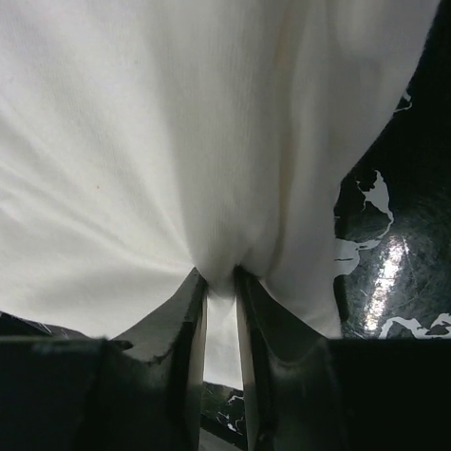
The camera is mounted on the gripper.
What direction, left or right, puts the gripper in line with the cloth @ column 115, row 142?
left

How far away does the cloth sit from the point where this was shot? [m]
0.117

